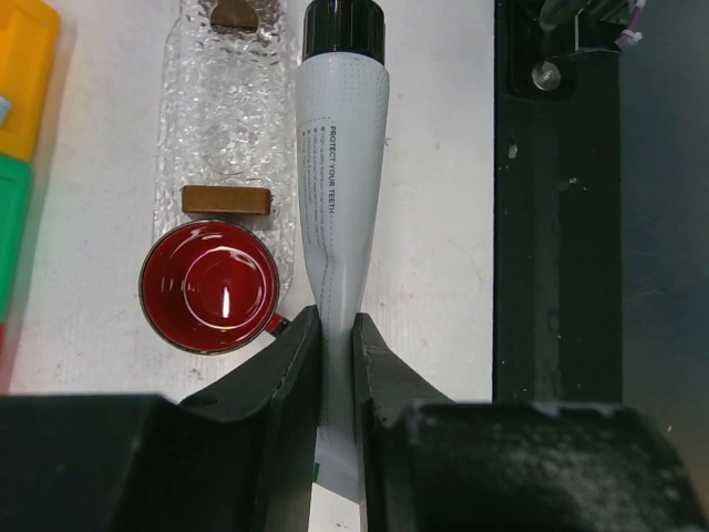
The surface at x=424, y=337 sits 398 mm from the camera.
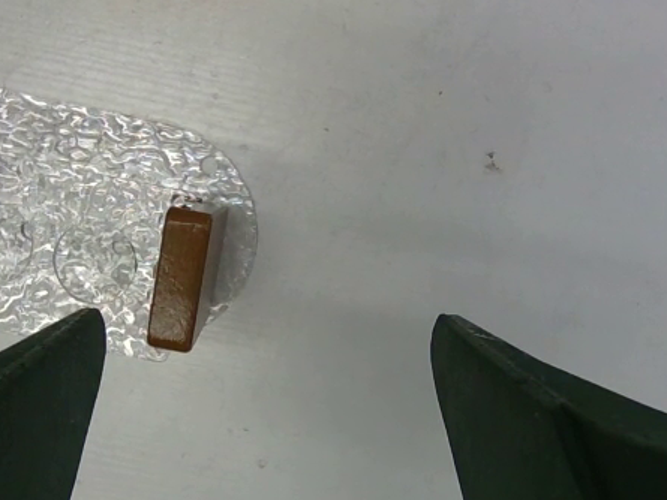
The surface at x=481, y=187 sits 323 mm from the camera.
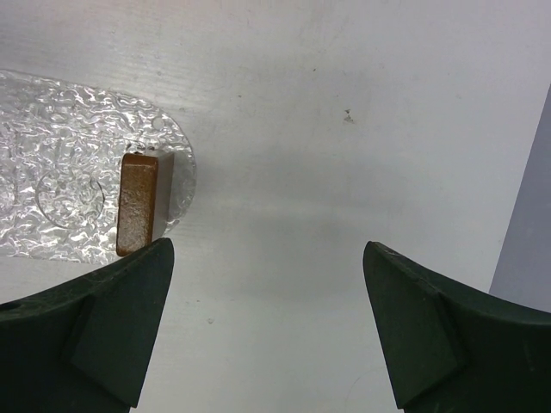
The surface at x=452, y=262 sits 322 mm from the camera.
